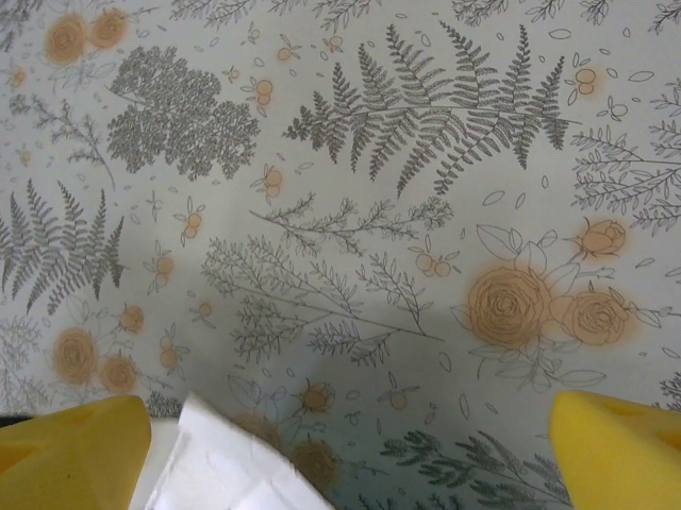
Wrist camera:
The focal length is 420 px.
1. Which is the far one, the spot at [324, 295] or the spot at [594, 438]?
the spot at [324, 295]
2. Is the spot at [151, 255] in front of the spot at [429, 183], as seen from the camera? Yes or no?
no
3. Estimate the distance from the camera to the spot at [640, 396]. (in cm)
19.7 cm
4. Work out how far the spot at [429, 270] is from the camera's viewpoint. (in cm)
22.8 cm
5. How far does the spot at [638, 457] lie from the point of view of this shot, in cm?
6.7 cm
